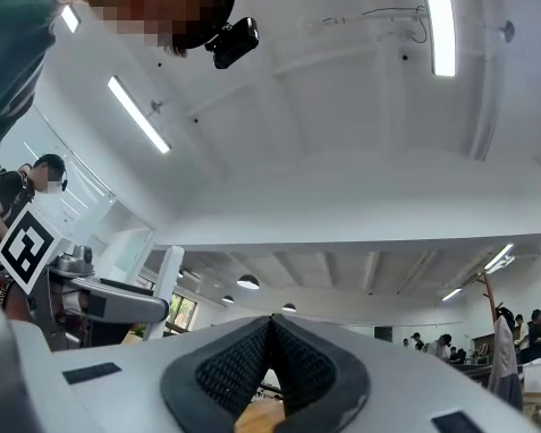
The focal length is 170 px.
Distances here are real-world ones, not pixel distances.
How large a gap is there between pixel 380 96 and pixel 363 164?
0.933 meters

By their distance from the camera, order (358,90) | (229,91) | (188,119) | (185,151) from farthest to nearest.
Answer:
(185,151) > (188,119) > (229,91) > (358,90)

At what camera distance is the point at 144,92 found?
2229mm

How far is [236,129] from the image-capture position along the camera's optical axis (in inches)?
104.98

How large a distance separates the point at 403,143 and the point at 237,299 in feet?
26.507

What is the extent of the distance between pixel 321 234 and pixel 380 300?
602.8 centimetres

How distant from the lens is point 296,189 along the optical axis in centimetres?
236.3

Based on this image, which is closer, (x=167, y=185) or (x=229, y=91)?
(x=229, y=91)

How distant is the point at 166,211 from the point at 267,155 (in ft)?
7.666

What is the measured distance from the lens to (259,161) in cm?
306.7

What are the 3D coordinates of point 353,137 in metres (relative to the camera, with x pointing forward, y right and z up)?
(2.297, 1.208, 1.175)

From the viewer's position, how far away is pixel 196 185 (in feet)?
12.672

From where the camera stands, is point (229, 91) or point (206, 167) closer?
point (229, 91)

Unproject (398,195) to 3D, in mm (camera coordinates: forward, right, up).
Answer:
(1673, 1434, 257)

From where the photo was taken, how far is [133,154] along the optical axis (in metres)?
2.862

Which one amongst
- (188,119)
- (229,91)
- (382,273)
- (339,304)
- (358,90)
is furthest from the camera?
(339,304)

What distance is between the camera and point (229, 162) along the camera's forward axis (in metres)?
3.223

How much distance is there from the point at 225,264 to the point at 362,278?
201.68 inches

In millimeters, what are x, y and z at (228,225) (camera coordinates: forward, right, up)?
(2453, -609, -120)

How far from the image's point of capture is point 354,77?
169.5cm

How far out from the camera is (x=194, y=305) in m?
7.348

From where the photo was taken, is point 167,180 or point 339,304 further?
point 339,304

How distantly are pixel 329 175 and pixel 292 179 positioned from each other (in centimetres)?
55.3
